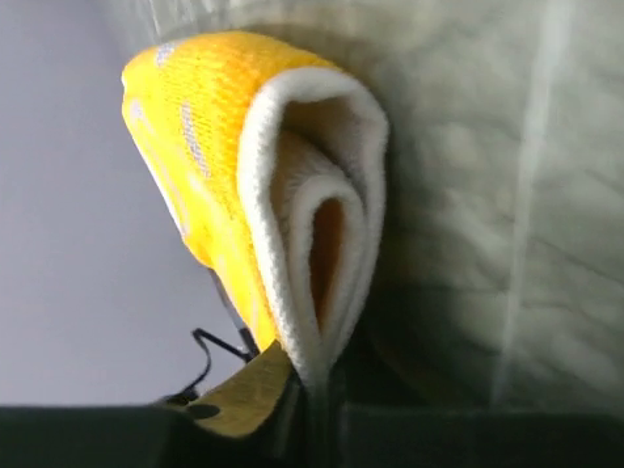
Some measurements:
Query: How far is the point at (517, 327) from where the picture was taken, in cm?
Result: 7.2 centimeters
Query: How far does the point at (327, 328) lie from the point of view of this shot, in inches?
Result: 3.9 inches
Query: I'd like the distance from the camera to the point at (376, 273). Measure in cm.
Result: 11.6 centimeters
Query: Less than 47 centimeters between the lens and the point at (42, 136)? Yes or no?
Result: No
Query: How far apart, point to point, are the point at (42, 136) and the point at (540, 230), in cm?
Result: 71.6 centimeters
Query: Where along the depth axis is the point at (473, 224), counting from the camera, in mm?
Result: 72 millimeters
